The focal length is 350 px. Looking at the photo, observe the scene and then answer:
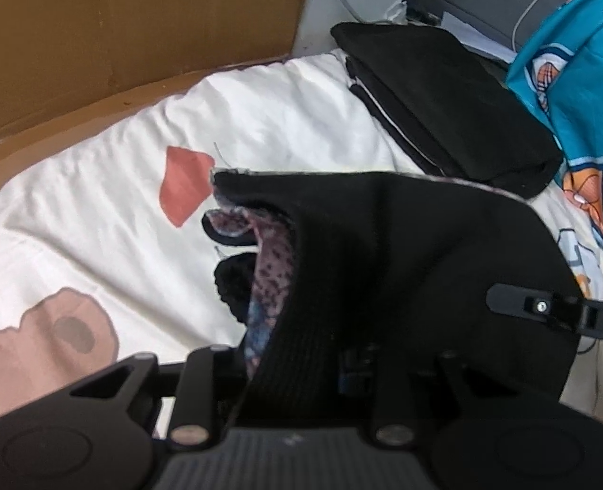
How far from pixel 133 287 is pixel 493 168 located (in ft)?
1.181

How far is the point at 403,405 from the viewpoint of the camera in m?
0.069

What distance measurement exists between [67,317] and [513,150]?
18.75 inches

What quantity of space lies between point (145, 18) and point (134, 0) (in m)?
0.028

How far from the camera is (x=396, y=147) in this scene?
0.355 m

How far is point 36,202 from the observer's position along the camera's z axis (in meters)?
0.244

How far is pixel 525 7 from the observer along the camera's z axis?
1.858ft

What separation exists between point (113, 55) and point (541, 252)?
43.9 cm

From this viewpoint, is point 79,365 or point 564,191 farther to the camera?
point 564,191

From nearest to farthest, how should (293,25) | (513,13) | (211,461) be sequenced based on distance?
(211,461) → (293,25) → (513,13)

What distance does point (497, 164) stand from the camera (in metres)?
0.334

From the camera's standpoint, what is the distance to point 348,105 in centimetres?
36.0

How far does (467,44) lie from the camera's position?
51.7 cm

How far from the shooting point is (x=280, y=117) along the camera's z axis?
0.329 m

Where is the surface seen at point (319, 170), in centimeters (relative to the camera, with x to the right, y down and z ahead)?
(1.7, -7.0, 32.4)

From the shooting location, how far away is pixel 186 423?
6.3cm

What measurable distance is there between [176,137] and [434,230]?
0.807ft

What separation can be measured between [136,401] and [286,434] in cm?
3.8

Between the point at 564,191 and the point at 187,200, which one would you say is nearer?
the point at 187,200

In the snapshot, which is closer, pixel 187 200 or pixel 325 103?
pixel 187 200

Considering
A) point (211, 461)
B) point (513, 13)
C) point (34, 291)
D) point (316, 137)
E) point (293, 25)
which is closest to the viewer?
point (211, 461)

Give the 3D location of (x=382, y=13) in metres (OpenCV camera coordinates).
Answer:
(0.126, -0.355, 0.445)

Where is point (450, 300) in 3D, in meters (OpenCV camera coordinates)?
(0.082, 0.030, 0.180)
